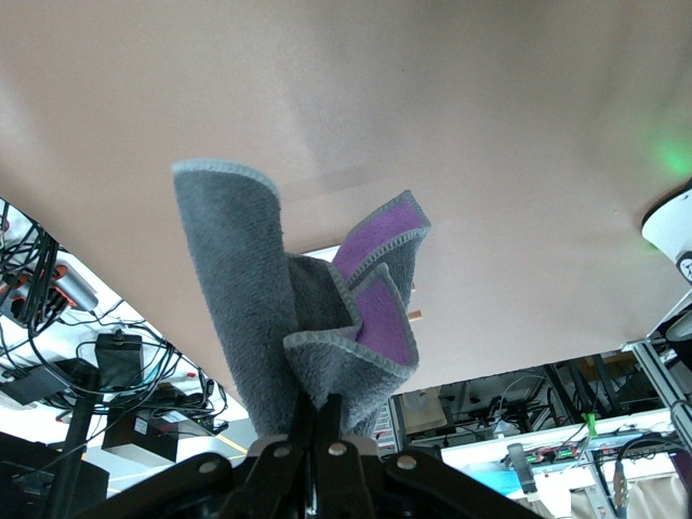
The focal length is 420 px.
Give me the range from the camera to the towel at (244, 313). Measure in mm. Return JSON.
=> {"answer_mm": 151}
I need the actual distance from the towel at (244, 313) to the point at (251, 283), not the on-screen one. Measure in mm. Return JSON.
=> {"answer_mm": 11}
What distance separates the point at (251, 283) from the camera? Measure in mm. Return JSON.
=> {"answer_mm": 151}
